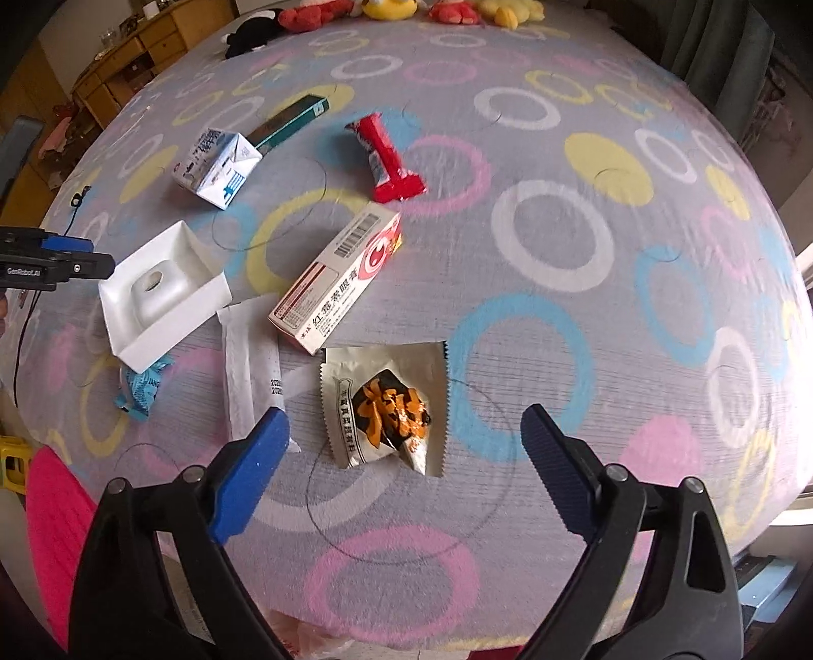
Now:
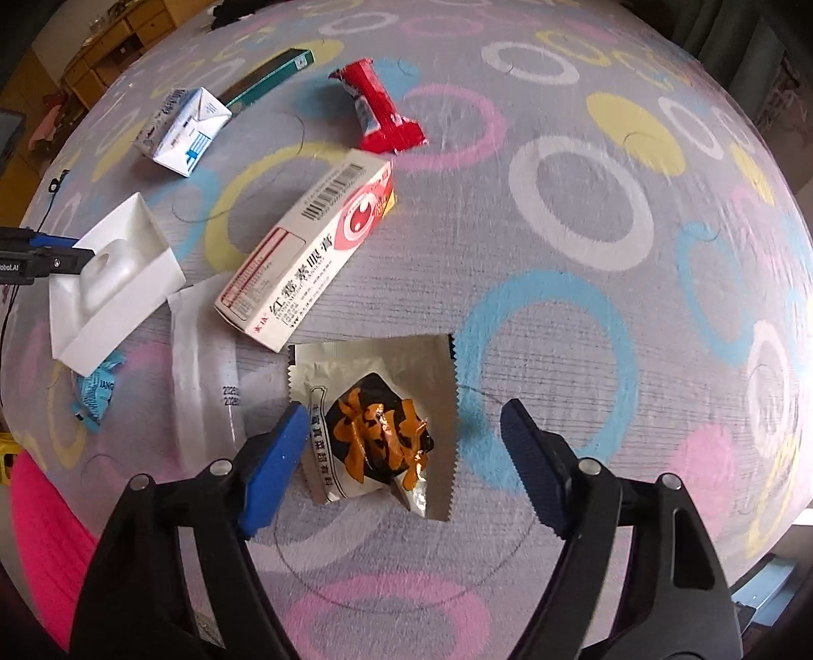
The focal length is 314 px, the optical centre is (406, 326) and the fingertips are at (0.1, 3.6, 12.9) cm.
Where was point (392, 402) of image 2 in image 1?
[401, 388]
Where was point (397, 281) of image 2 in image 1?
[403, 303]
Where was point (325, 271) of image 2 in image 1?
[350, 295]
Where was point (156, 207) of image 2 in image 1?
[197, 235]
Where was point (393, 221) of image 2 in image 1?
[400, 257]
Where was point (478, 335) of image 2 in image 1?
[464, 342]
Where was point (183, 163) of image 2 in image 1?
[220, 198]
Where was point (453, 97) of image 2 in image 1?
[448, 148]
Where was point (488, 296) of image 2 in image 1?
[472, 314]
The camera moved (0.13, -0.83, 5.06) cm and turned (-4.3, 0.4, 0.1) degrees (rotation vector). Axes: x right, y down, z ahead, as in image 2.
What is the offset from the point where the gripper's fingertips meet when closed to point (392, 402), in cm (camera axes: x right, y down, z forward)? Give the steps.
Same point in image 1: (401, 388)
Lens distortion: small
Without the rotation = (401, 388) rotated by (4.3, -0.4, -0.1) degrees = (399, 364)
Disparity in y = 364 - 402 = -38 px
Pixels from centre = 364 - 326 = 38 px
Depth = (focal length × move down - pixels from centre × move ahead) / disparity = (314 × (-0.83) - 38 × 5.06) / (-38) = (-260.62 - 192.28) / (-38) = -452.9 / (-38) = 11.9 cm
Right of the camera = (x - centre x) × depth / focal length = (392 - 406) × 11.9 / 314 = -0.5 cm
Down from the camera = (y - centre y) × depth / focal length = (402 - 326) × 11.9 / 314 = 2.9 cm
Offset = (right, down, depth) - fingertips = (-0.5, 2.9, 11.9) - (0.1, 3.6, 12.9) = (-0.6, -0.7, -1.0) cm
Is that point where the fingertips would close? yes
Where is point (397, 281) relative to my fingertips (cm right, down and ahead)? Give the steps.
Same point in image 1: (403, 303)
Lens distortion: small
Without the rotation = (403, 303) rotated by (4.3, -0.4, -0.1) degrees = (401, 279)
Disparity in x = 401 - 397 = 4 px, too small to triangulate
Depth by eye ≈ 14.6 cm
Right of the camera = (x - centre x) × depth / focal length = (397 - 406) × 14.6 / 314 = -0.4 cm
Down from the camera = (y - centre y) × depth / focal length = (281 - 326) × 14.6 / 314 = -2.1 cm
Offset = (right, down, depth) - fingertips = (-0.4, -2.1, 14.6) - (0.1, 3.6, 12.9) = (-0.5, -5.7, 1.7) cm
Is that point where the fingertips would close? no
